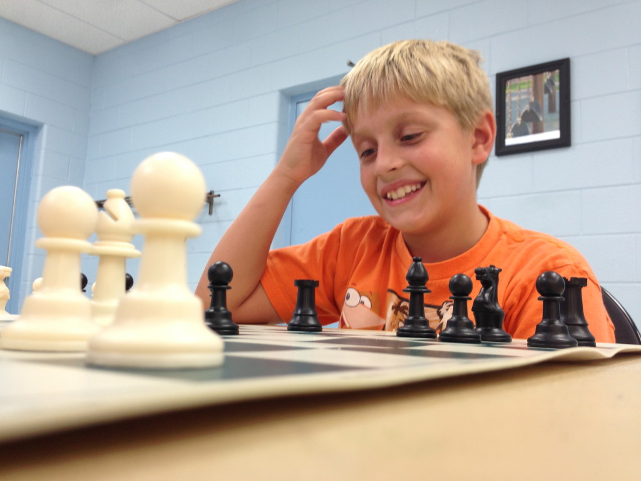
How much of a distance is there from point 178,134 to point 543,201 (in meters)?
2.44

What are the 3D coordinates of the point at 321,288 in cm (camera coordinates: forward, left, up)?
(138, 0, -12)

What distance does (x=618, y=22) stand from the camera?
220 centimetres

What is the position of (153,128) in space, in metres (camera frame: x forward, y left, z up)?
(3.91, 1.19, 0.79)

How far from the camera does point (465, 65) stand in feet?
4.35

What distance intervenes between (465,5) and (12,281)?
3.49 m

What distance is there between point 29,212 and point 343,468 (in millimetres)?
4397

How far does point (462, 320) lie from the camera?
682mm

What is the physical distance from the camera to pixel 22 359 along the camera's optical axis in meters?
0.33

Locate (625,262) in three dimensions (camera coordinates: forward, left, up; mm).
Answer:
(2094, -1157, -84)

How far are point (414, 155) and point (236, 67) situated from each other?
2620 millimetres

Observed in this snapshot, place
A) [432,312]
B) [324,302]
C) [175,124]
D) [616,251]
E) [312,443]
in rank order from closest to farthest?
[312,443]
[432,312]
[324,302]
[616,251]
[175,124]

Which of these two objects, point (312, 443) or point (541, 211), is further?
point (541, 211)

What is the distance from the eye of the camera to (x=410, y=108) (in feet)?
3.85

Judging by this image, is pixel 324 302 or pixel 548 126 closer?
pixel 324 302

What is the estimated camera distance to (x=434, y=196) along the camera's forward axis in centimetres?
121

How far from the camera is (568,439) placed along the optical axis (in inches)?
13.8

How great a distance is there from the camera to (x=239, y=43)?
3.53 metres

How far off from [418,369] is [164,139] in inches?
149

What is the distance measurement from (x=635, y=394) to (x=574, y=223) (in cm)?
195

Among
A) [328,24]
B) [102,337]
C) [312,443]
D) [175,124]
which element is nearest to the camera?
[312,443]

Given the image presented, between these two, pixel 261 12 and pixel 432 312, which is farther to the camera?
pixel 261 12

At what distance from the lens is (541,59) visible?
2357 millimetres
